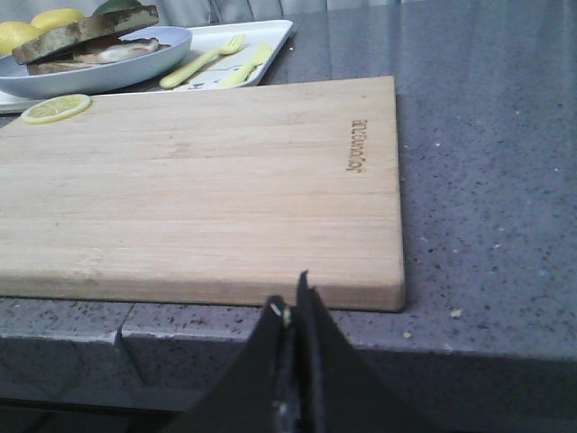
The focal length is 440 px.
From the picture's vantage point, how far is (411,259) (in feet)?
0.680

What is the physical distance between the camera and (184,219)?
230 mm

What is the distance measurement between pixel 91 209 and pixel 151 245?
0.059m

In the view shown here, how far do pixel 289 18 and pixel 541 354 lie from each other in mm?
637

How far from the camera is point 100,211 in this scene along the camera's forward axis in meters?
0.248

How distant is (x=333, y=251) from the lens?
195mm

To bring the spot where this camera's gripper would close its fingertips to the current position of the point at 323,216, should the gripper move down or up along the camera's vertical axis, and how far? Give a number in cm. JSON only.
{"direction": "up", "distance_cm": 2.7}

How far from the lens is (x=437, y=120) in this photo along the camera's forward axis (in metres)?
0.325

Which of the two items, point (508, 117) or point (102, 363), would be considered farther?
point (508, 117)

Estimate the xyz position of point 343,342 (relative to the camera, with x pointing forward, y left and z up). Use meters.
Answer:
(0.087, -0.011, -0.027)

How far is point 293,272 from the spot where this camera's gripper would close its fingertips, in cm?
7.1

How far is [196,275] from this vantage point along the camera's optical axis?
0.194 metres

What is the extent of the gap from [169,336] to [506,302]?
0.139 meters

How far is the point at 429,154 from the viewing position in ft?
0.937

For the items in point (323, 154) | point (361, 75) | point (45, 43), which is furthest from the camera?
point (45, 43)

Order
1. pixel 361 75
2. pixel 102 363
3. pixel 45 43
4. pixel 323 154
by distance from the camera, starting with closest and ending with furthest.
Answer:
pixel 102 363 < pixel 323 154 < pixel 361 75 < pixel 45 43

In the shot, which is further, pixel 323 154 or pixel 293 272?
pixel 323 154

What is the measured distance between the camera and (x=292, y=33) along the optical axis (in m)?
0.610

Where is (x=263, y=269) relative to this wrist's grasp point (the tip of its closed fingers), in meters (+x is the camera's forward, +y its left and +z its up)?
(0.075, 0.012, 0.005)

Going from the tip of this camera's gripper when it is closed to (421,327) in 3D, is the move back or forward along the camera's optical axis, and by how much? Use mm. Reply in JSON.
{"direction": "forward", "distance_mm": 58}

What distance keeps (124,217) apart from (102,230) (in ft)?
0.043

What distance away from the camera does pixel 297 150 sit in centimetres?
27.9

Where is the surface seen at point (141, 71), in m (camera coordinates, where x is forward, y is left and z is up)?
(0.444, 0.143, 0.134)

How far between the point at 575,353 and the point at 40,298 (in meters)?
0.232

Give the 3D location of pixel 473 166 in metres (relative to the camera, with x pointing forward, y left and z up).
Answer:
(0.268, -0.113, 0.024)

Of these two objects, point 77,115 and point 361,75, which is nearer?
point 77,115

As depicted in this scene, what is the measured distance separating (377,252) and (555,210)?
10.3 centimetres
